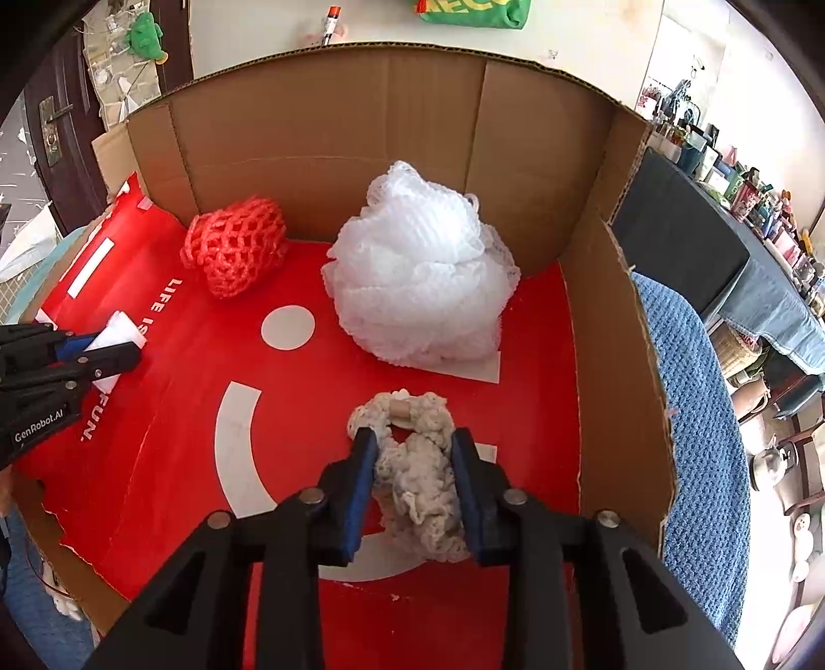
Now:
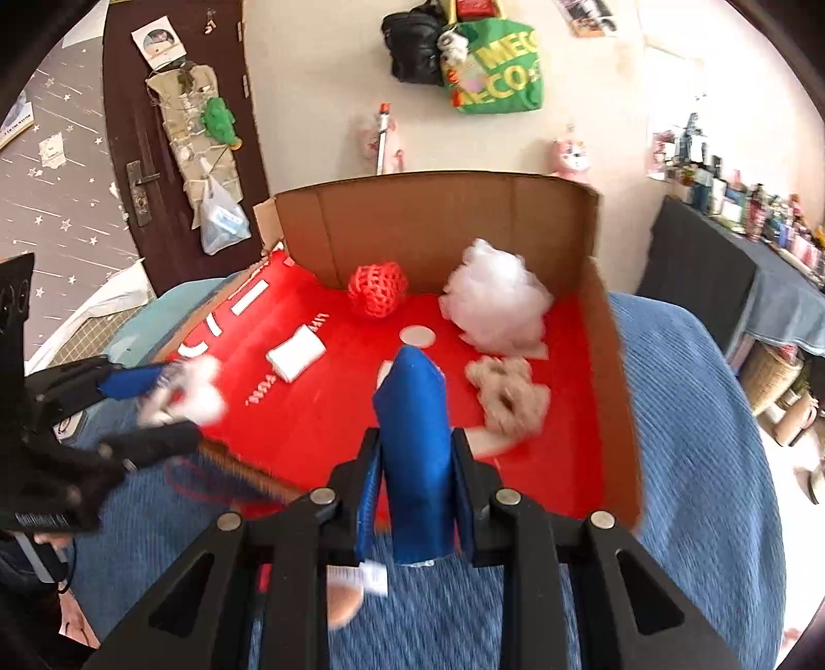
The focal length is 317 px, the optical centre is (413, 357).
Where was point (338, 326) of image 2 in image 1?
[188, 302]
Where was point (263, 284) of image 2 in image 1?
[108, 244]
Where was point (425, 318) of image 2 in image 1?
[306, 293]
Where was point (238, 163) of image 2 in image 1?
[163, 78]
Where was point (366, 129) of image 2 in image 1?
[310, 34]
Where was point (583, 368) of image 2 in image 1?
[564, 427]
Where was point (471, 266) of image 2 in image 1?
[378, 213]
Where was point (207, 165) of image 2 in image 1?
[125, 85]
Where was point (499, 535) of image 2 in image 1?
on the gripper
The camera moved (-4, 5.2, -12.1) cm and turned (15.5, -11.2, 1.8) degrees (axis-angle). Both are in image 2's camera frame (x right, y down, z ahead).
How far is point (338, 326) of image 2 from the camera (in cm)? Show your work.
In image 1: (188, 302)
Lens distortion: too large to triangulate
Depth by eye ~ 32.5 cm
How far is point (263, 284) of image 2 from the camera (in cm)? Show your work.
In image 1: (108, 244)
Lens distortion: too large to triangulate
Depth by eye ~ 34.2 cm
